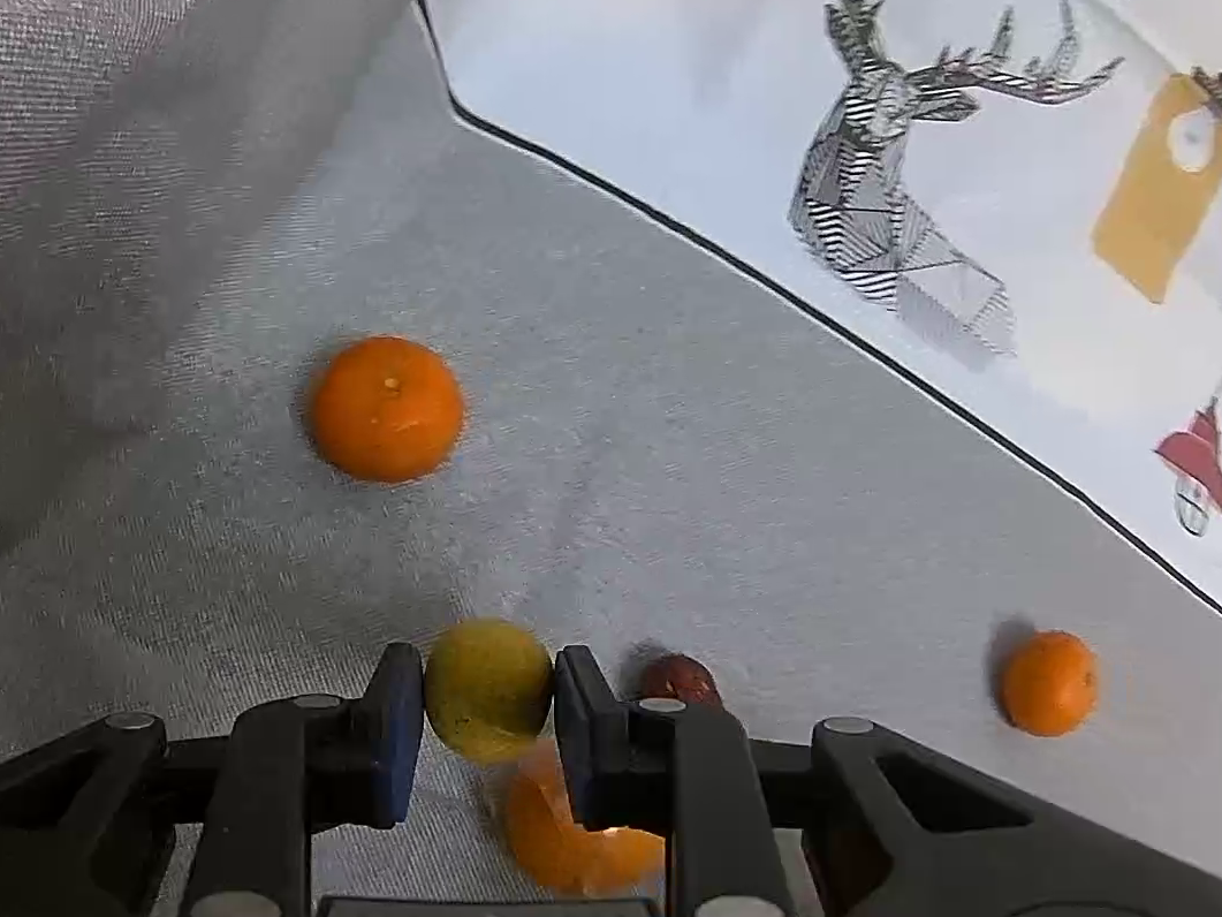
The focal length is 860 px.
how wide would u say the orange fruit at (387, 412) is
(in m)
About 0.037 metres.

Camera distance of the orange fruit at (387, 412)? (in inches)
About 8.1 inches.

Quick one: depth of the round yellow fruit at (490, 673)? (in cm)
About 14.0 centimetres.

